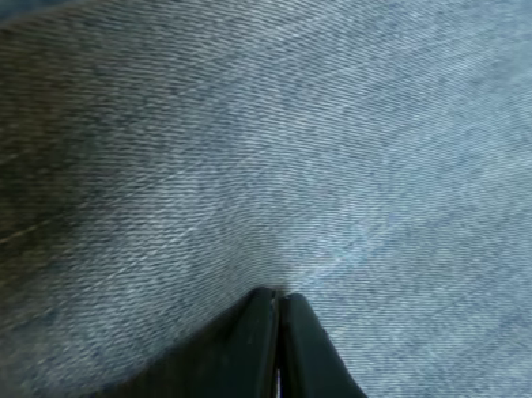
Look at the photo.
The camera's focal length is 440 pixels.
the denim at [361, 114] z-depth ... 13.1 centimetres
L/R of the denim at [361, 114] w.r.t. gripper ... right
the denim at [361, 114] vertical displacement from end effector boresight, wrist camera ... 2.5 centimetres up
